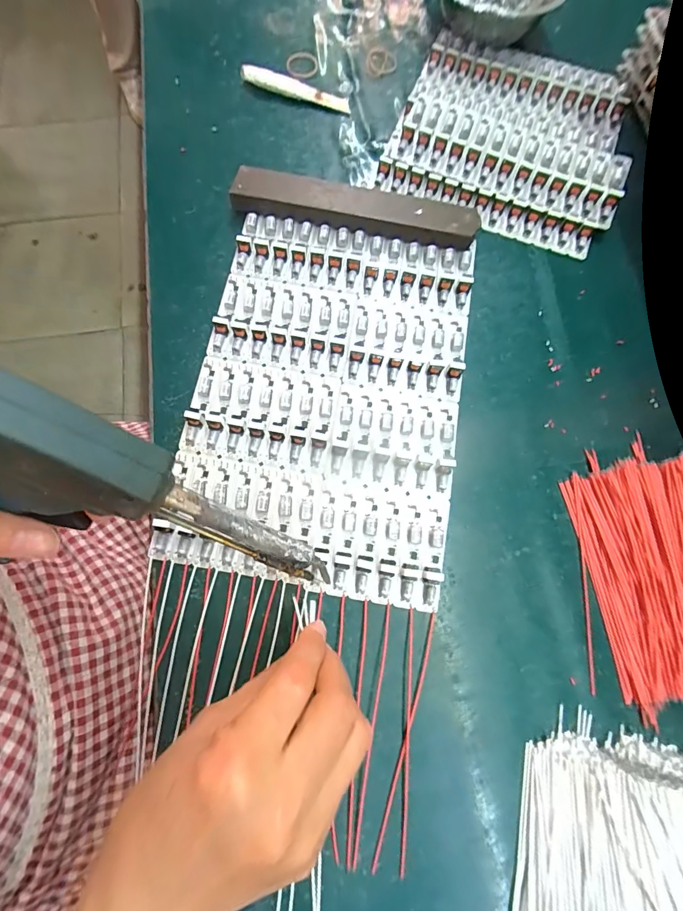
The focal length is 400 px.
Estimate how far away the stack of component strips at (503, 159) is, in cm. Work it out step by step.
Edge pixels: (397, 120), (625, 193)
Actual size ≈ 21.3 cm
Size in pixels = √((625 - 397)² + (193 - 120)²) = 239 px
Depth = focal length × actual size / size in pixels = 400 × 21.3 / 239 = 35.6 cm
